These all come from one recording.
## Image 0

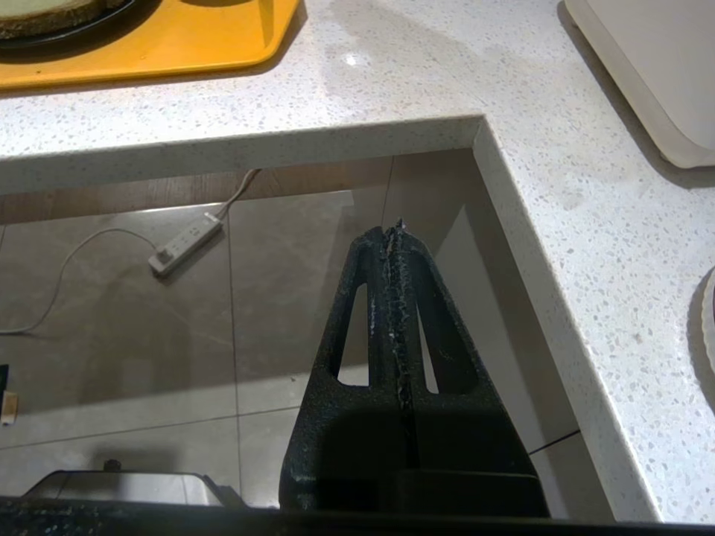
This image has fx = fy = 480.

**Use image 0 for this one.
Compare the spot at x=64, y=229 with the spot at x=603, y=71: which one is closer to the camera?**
The spot at x=603, y=71.

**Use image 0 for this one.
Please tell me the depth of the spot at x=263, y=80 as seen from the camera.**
37.7 centimeters.

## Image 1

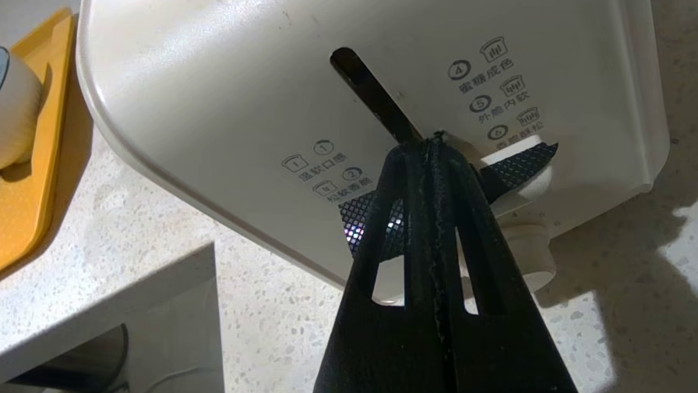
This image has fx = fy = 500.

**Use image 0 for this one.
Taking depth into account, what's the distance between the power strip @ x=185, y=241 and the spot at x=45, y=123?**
90.6 centimeters.

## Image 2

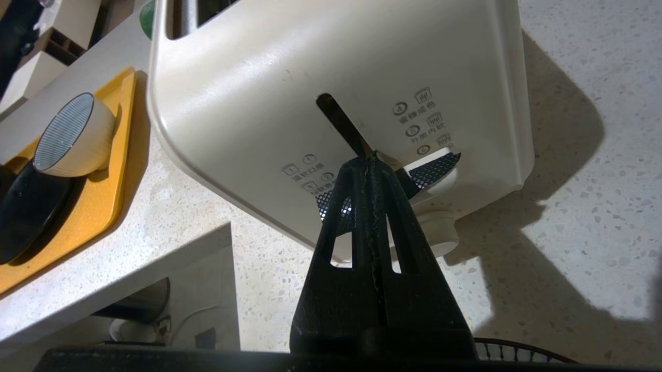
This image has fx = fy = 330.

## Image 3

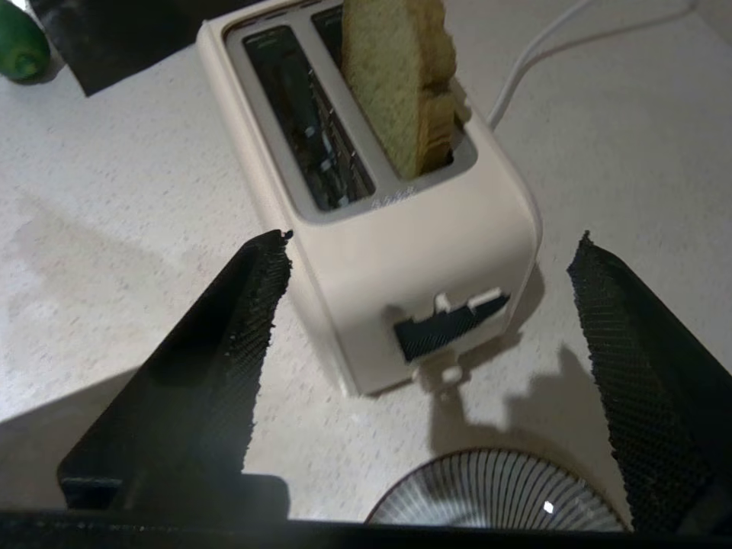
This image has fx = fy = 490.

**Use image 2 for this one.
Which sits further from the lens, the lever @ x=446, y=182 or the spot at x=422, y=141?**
The lever @ x=446, y=182.

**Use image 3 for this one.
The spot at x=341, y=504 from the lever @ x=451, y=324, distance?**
17.6 centimeters.

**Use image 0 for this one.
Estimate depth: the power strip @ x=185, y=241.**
122.2 centimeters.

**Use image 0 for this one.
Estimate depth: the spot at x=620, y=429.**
26.1 centimeters.

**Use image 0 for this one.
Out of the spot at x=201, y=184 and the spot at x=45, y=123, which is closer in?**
The spot at x=45, y=123.

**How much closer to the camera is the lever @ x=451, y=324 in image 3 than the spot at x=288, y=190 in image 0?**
113.5 centimeters.

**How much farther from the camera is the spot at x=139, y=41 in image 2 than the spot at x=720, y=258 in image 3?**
15.2 centimeters.

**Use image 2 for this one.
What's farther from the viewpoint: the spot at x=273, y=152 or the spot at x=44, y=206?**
The spot at x=44, y=206.

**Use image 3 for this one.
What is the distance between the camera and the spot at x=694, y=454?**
6.6 centimeters.

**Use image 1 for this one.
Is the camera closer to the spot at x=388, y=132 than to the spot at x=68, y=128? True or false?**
True.

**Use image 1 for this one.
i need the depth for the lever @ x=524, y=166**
13.2 centimeters.

